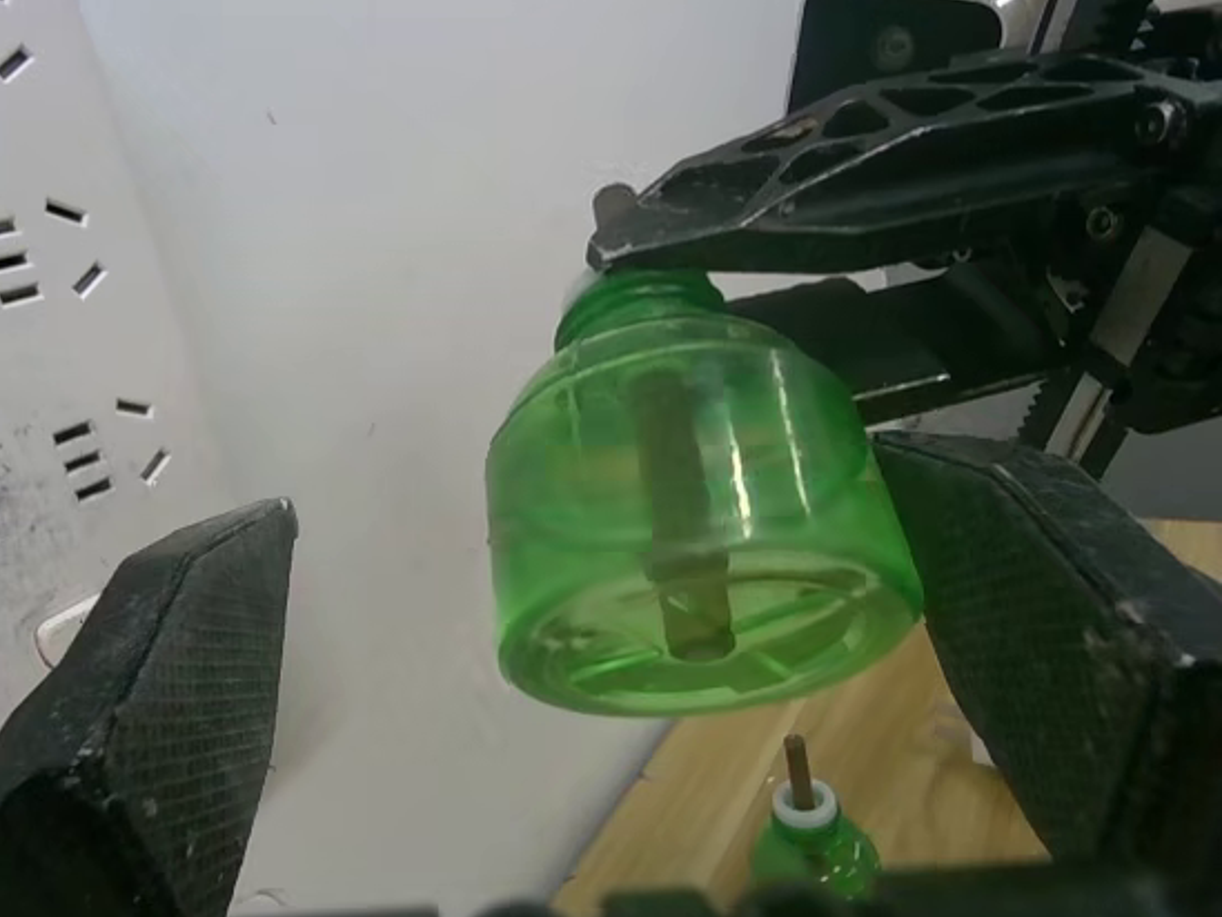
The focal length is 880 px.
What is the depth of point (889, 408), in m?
0.127
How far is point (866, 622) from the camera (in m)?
0.092
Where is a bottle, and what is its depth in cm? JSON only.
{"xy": [700, 555], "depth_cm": 8.4}
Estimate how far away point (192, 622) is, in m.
0.076
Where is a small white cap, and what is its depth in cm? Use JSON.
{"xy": [818, 817], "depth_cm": 31.3}
